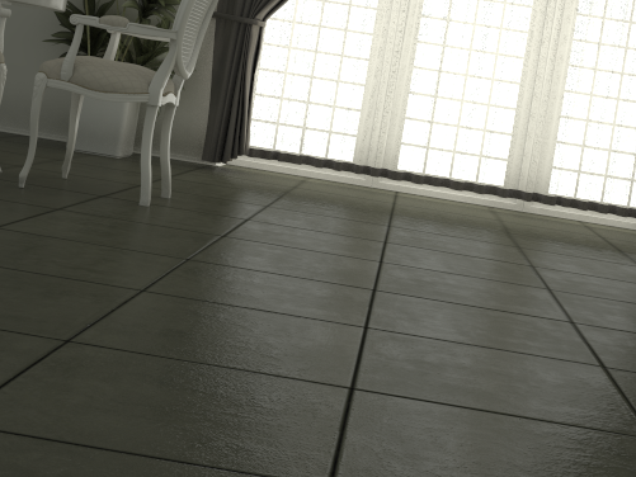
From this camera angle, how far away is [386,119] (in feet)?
22.8

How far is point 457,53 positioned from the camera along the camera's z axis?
6.91 meters

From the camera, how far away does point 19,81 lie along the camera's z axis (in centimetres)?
723

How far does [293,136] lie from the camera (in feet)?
23.2

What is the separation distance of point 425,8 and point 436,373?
4670 millimetres

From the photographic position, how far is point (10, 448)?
5.58ft

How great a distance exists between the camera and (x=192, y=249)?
147 inches

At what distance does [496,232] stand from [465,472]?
12.9 ft

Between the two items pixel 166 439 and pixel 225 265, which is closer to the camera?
pixel 166 439

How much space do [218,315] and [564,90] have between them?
4.55m

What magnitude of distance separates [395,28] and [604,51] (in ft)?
4.33

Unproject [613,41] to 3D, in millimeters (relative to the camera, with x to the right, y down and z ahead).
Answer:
(1833, -1215, 6781)

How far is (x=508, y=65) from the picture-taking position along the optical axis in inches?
272

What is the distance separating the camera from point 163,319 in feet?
8.77

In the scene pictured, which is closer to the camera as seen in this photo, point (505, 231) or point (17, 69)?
point (505, 231)

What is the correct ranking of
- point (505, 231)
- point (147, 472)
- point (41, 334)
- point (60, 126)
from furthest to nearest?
point (60, 126) > point (505, 231) > point (41, 334) > point (147, 472)

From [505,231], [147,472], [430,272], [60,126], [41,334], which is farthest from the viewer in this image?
[60,126]

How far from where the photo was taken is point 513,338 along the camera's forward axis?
10.1ft

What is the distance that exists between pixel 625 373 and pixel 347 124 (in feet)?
14.1

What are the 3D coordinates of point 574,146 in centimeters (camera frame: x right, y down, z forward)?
(160, -57, 690)

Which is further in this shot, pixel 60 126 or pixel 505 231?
pixel 60 126

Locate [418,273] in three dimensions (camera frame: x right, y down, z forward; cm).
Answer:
(35, 12, 397)

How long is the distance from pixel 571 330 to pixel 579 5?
156 inches
